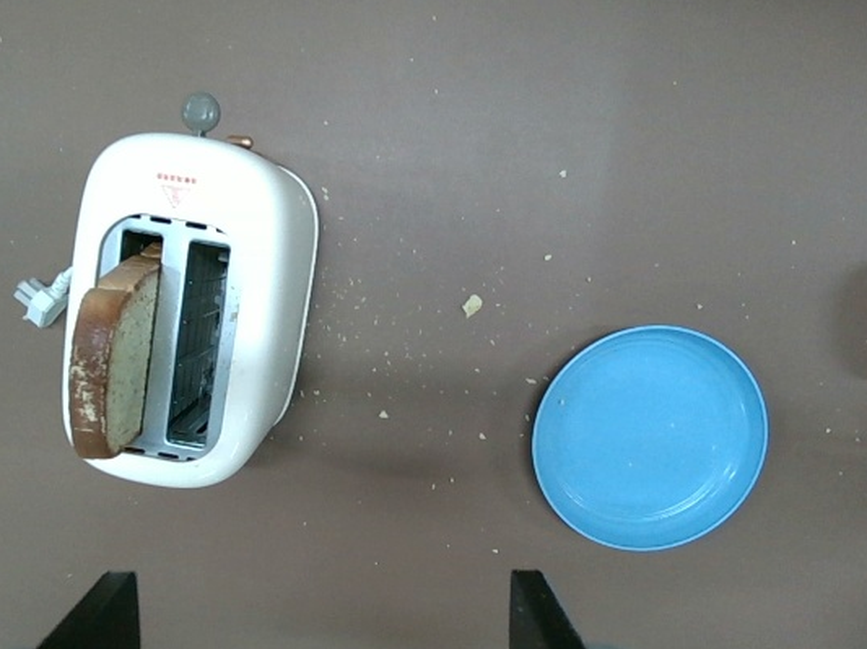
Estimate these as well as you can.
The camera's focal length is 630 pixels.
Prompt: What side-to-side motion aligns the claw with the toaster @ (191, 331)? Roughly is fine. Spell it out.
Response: left by eleven centimetres

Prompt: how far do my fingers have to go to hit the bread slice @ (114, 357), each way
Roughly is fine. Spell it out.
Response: left by twelve centimetres; up by four centimetres; forward by sixteen centimetres

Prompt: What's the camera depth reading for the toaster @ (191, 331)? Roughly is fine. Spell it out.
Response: forty-two centimetres

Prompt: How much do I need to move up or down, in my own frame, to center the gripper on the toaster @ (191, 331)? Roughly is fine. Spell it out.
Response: up by five centimetres

